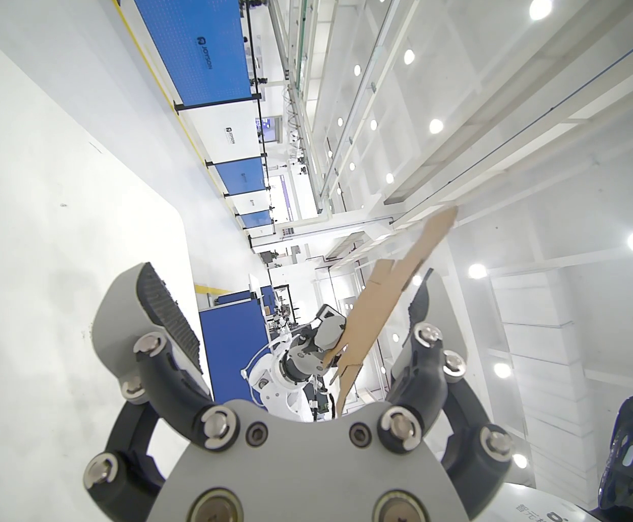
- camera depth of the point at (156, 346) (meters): 0.07
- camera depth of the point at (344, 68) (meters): 5.41
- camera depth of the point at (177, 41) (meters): 2.35
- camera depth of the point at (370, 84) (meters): 4.59
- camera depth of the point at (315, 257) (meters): 6.82
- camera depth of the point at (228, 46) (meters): 2.51
